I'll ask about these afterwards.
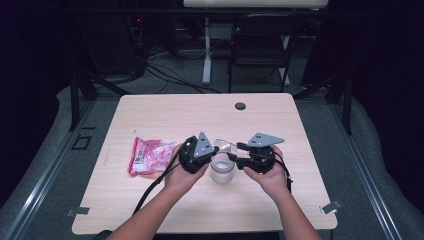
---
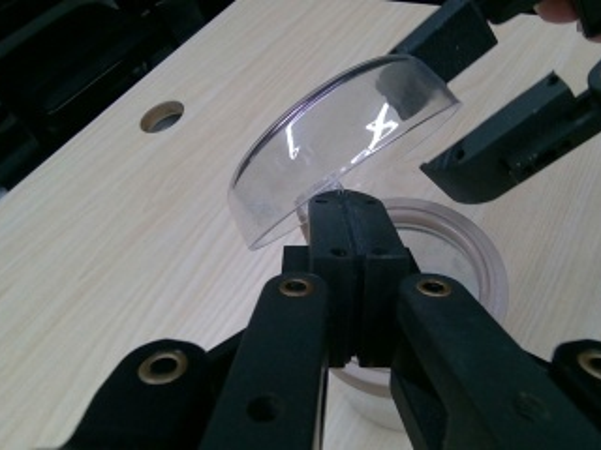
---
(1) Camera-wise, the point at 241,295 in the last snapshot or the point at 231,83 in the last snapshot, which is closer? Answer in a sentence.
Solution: Of the point at 241,295 in the last snapshot and the point at 231,83 in the last snapshot, nearest the camera position is the point at 241,295 in the last snapshot.
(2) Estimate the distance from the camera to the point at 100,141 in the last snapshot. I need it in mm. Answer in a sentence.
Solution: The distance between the camera and the point at 100,141 in the last snapshot comes out to 430 millimeters.
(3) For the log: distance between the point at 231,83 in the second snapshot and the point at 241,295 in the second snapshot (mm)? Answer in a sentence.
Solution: The segment joining the point at 231,83 in the second snapshot and the point at 241,295 in the second snapshot has a length of 254 millimeters.
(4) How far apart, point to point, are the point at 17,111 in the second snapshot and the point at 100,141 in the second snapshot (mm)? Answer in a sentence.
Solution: The real-world distance between the point at 17,111 in the second snapshot and the point at 100,141 in the second snapshot is approximately 777 millimeters.
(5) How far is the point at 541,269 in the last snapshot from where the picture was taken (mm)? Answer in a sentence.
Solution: Relative to the camera, the point at 541,269 in the last snapshot sits at a depth of 235 millimeters.
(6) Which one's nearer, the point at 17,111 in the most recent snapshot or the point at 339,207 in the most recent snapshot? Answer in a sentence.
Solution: In the comparison between the point at 17,111 in the most recent snapshot and the point at 339,207 in the most recent snapshot, the closer to the camera is the point at 339,207 in the most recent snapshot.
